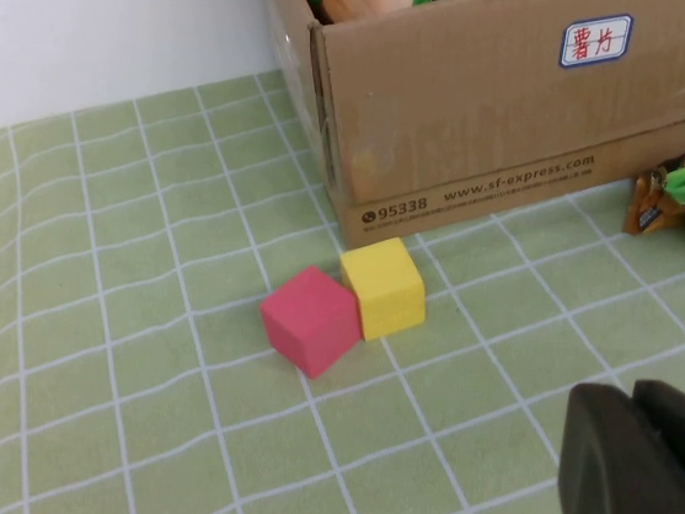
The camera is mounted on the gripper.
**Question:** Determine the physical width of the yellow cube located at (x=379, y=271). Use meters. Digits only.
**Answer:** 0.035

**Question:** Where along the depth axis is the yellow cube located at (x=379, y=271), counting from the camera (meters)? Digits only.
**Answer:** 0.388

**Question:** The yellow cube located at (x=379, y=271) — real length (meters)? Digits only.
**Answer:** 0.049

